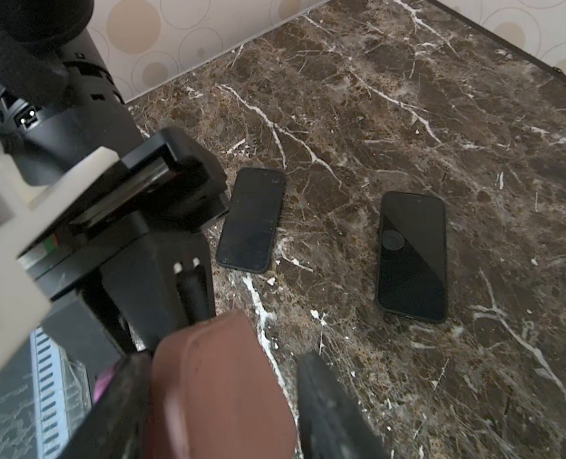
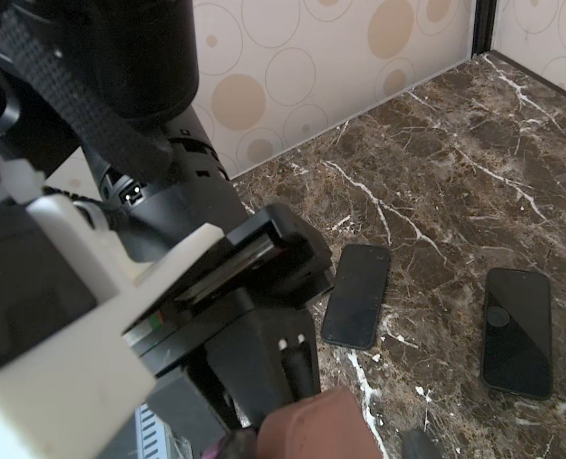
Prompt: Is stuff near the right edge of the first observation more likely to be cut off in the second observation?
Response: yes

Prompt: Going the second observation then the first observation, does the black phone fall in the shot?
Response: no

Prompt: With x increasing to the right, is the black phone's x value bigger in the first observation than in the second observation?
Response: no

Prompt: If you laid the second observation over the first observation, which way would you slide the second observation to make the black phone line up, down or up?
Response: up

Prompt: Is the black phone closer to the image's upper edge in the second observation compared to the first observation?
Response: no

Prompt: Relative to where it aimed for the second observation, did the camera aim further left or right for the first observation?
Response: right

